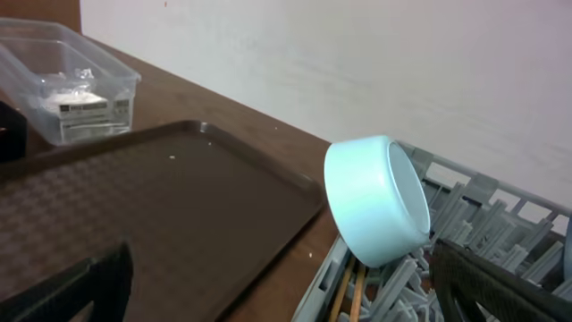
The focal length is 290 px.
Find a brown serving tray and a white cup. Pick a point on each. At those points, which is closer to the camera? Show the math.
Brown serving tray: at (170, 188), depth ≈ 38.0 cm
White cup: at (376, 196), depth ≈ 21.1 cm
Depths: 21.1 < 38.0
Closer to the camera: white cup
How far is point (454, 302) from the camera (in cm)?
8.3
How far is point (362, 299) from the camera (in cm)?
28.1
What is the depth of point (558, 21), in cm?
42.5
